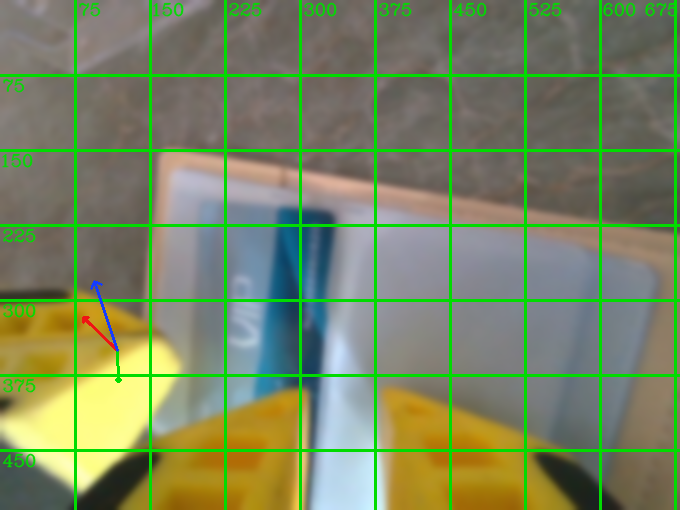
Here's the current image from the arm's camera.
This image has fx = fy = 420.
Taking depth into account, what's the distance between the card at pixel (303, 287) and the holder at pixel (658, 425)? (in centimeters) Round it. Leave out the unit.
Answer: 8
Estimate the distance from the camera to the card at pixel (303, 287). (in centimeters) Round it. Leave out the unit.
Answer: 11
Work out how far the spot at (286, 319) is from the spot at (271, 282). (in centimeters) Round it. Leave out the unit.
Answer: 1
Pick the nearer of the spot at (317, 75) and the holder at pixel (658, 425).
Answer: holder at pixel (658, 425)
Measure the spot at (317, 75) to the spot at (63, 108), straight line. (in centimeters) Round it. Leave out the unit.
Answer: 18
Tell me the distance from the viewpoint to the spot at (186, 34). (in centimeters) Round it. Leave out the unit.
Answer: 16
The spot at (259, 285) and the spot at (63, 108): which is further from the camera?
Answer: spot at (63, 108)
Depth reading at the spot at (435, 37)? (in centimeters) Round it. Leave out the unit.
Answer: 10
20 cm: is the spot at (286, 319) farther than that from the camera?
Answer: No
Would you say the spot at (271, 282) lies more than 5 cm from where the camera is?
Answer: Yes
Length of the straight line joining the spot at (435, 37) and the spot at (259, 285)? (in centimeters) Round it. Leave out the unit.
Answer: 8
